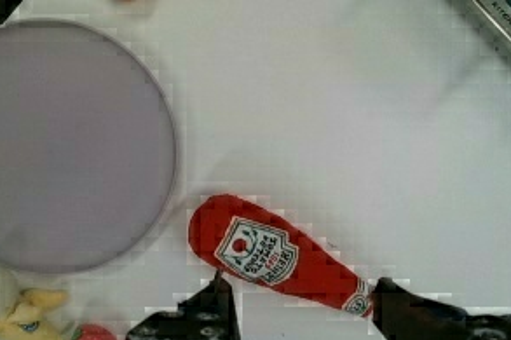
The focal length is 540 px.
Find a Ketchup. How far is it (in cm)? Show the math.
Pixel: (276, 257)
Edges: (272, 288), (296, 226)
Span in the image = √((296 − 272)² + (288 − 226)²) = 66 px
Real span ≈ 6.0 cm
Depth = focal length × real span / span in the image = 540 × 6.0 / 66 = 49.1 cm
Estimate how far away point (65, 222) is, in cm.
51.3
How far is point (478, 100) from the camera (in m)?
0.546
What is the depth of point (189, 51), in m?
0.544
